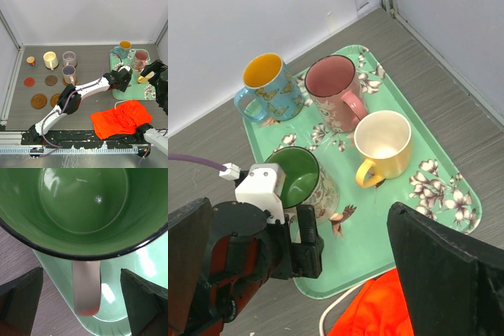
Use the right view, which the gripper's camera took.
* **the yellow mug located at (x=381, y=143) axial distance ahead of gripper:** 27.5 centimeters
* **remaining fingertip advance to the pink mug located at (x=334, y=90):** 35.1 centimeters
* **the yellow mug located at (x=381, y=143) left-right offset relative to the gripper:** Right by 13.3 centimeters
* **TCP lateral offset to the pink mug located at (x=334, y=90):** Right by 5.6 centimeters
